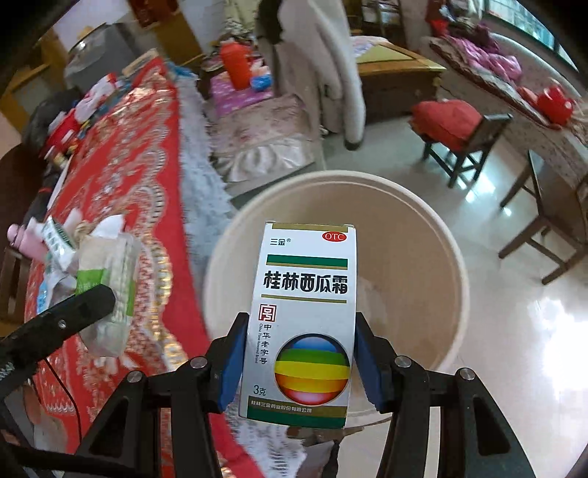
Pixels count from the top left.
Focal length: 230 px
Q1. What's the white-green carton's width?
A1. ~4.7 centimeters.

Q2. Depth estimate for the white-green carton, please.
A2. ~9.6 centimeters.

